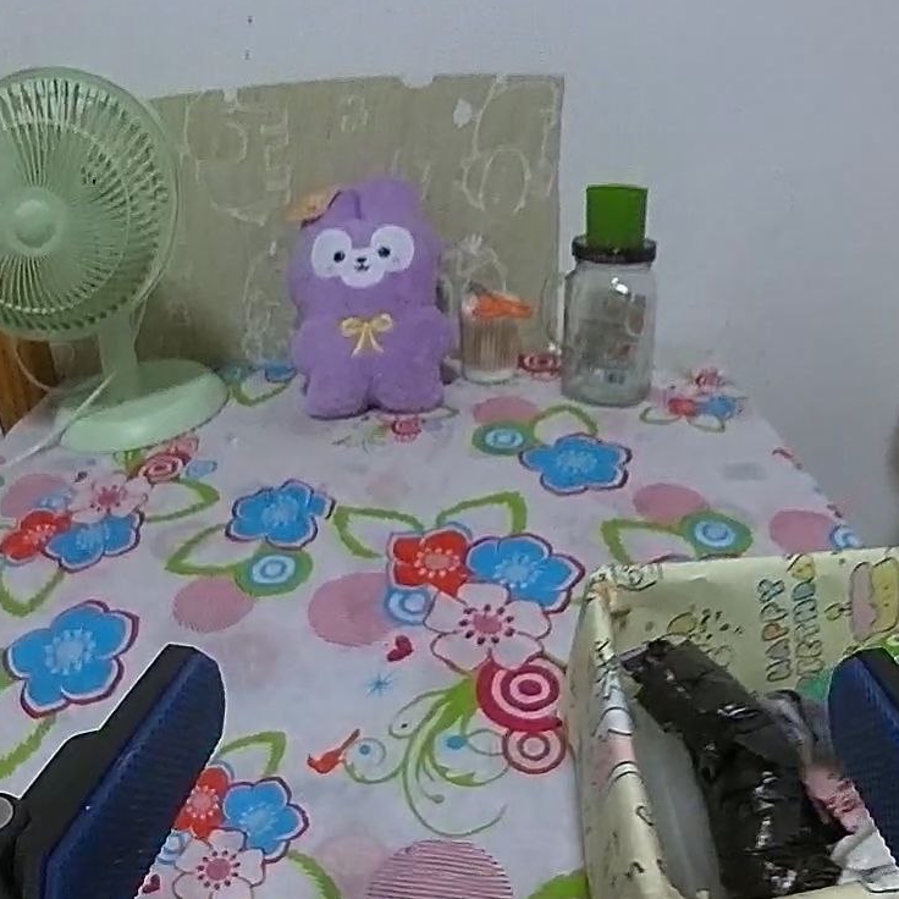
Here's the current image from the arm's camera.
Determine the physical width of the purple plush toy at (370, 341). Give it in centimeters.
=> approximately 12.4 cm
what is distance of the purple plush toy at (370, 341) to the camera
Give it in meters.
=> approximately 0.612 m
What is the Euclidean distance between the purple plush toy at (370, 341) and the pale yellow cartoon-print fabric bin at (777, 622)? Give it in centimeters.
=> approximately 42.3 cm
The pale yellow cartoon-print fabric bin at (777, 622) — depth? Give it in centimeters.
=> approximately 29.5 cm
